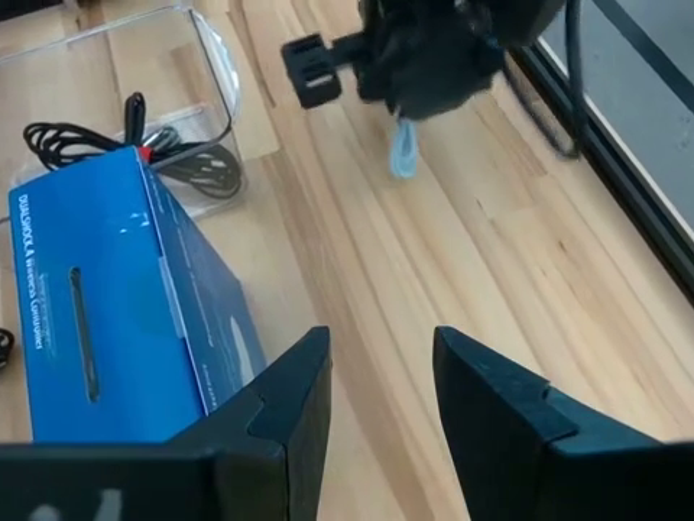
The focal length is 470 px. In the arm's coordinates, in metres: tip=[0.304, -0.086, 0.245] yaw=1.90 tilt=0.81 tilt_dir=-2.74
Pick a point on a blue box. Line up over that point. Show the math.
Blue box: at (142, 345)
Going straight down, the gripper lands at: (387, 444)
Gap right in the image ≈ -0.095 m
Gap up in the image ≈ 0.021 m
Image right, in the arm's axes = (cos(yaw), sin(yaw)) = (cos(1.90), sin(1.90)) = (-0.323, 0.946)
Image up, in the arm's axes = (-sin(yaw), cos(yaw)) = (-0.946, -0.323)
Move = gap right × image right + gap up × image up = -0.095 × (-0.323, 0.946) + 0.021 × (-0.946, -0.323) = (0.011, -0.097) m
New position = tip + move = (0.304, -0.086) + (0.011, -0.097) = (0.315, -0.183) m
Distance to move = √(0.011² + (-0.097)²) = 0.098 m
Lined up to begin with (within 0.02 m)? 0.098 ≥ 0.02, so no
